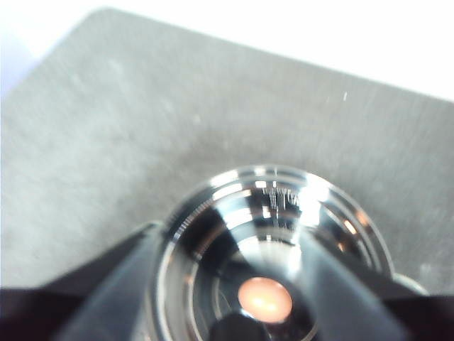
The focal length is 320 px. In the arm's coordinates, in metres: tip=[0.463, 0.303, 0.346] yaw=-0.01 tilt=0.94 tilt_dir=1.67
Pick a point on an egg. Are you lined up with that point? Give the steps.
Egg: at (264, 299)
Spot straight below the gripper: (264, 323)
Offset right in the image ≈ 0.002 m
Offset up in the image ≈ 0.025 m
Image right, in the arm's axes = (cos(yaw), sin(yaw)) = (cos(-0.01), sin(-0.01)) = (1.000, -0.010)
Image up, in the arm's axes = (-sin(yaw), cos(yaw)) = (0.010, 1.000)
Move = offset right × image right + offset up × image up = 0.002 × (1.000, -0.010) + 0.025 × (0.010, 1.000) = (0.002, 0.025) m
Target = tip + move = (0.463, 0.303) + (0.002, 0.025) = (0.465, 0.328) m
Length of the move = √(0.002² + 0.025²) = 0.025 m
Lined up (within 0.02 m)? 0.025 ≥ 0.02, so no
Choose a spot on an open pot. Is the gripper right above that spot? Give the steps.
Open pot: at (277, 242)
Spot straight below the gripper: (264, 323)
Offset right in the image ≈ 0.021 m
Offset up in the image ≈ 0.095 m
Image right, in the arm's axes = (cos(yaw), sin(yaw)) = (cos(-0.01), sin(-0.01)) = (1.000, -0.010)
Image up, in the arm's axes = (-sin(yaw), cos(yaw)) = (0.010, 1.000)
Move = offset right × image right + offset up × image up = 0.021 × (1.000, -0.010) + 0.095 × (0.010, 1.000) = (0.022, 0.095) m
Target = tip + move = (0.463, 0.303) + (0.022, 0.095) = (0.485, 0.398) m
Length of the move = √(0.022² + 0.095²) = 0.098 m
Lined up (within 0.02 m)? 0.098 ≥ 0.02, so no
